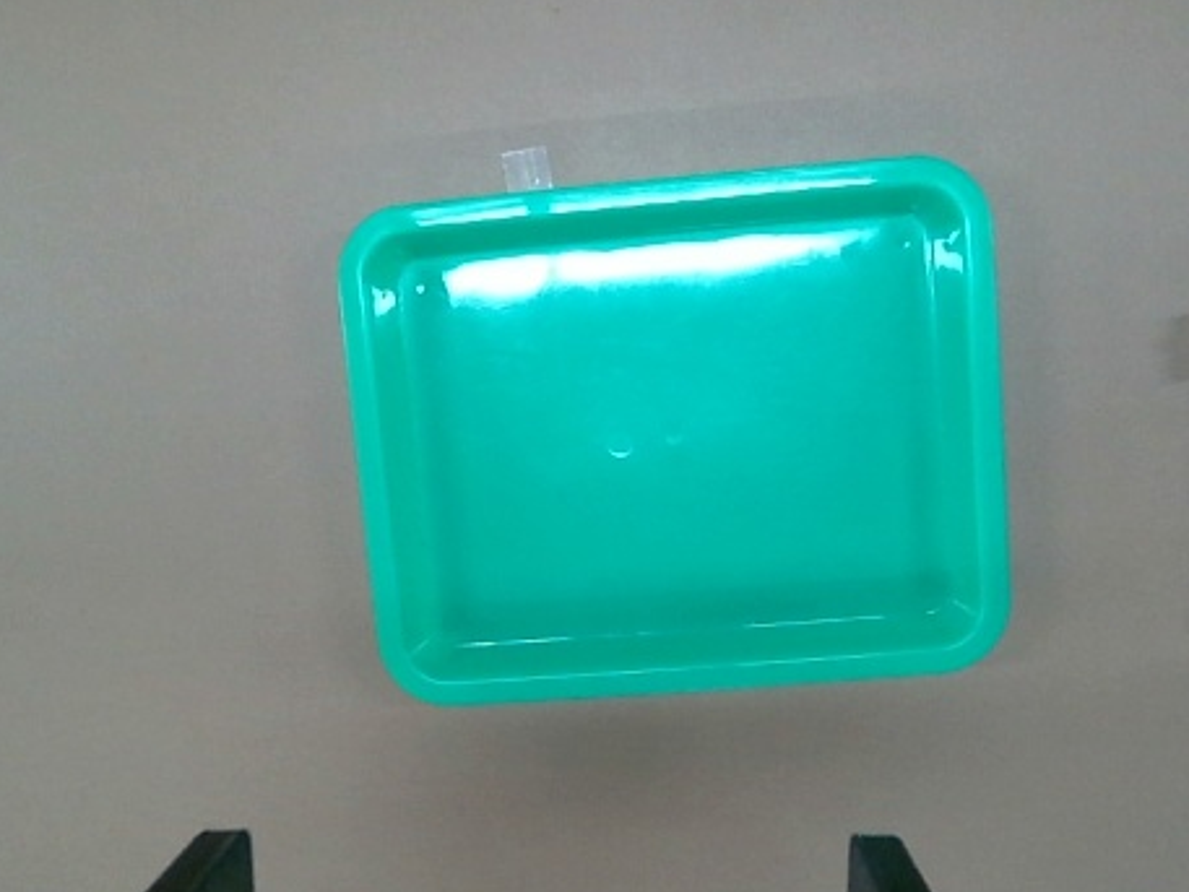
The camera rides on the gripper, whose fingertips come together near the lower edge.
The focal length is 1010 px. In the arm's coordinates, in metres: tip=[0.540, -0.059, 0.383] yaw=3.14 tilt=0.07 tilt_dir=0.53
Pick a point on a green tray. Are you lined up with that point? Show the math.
Green tray: pixel (680, 422)
Where the gripper would land: (643, 499)
Gap right in the image ≈ 0.020 m
Gap up in the image ≈ 0.041 m
Image right, in the arm's axes = (cos(yaw), sin(yaw)) = (cos(3.14), sin(3.14)) = (-1.000, 0.002)
Image up, in the arm's axes = (-sin(yaw), cos(yaw)) = (-0.002, -1.000)
Move = gap right × image right + gap up × image up = 0.020 × (-1.000, 0.002) + 0.041 × (-0.002, -1.000) = (-0.020, -0.041) m
Goal = tip + move = (0.540, -0.059) + (-0.020, -0.041) = (0.520, -0.100) m
Distance to move = √((-0.020)² + (-0.041)²) = 0.046 m
Lined up (within 0.02 m)? 0.046 ≥ 0.02, so no
